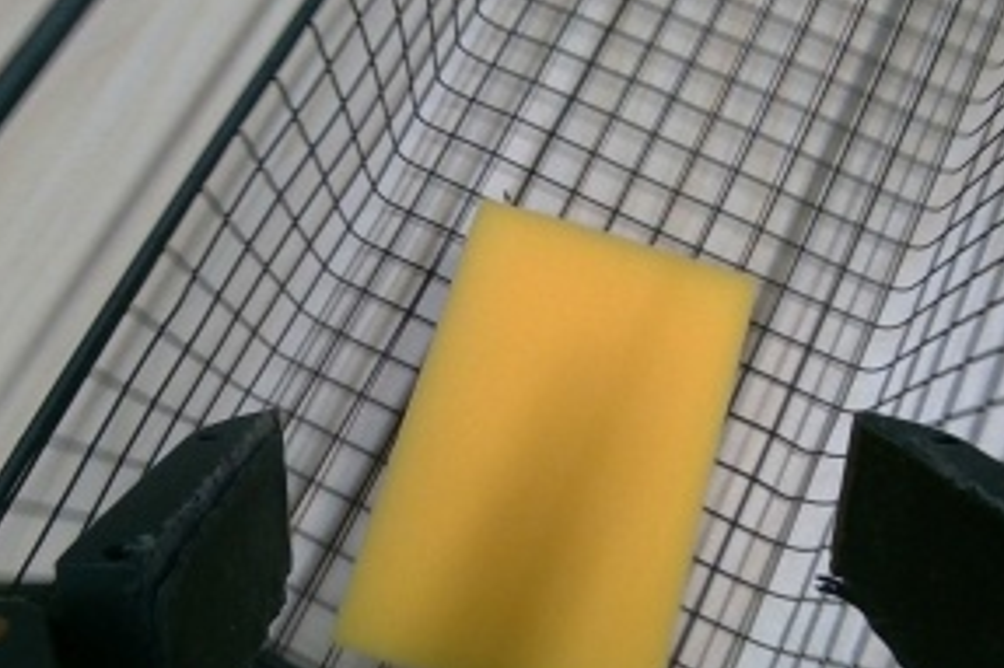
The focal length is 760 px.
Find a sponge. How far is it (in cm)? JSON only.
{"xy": [550, 463], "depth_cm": 16.1}
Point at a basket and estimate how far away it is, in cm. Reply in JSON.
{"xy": [960, 215], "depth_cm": 21.4}
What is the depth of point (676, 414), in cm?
16.5
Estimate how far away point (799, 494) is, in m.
0.20
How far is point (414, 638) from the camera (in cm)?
15.3
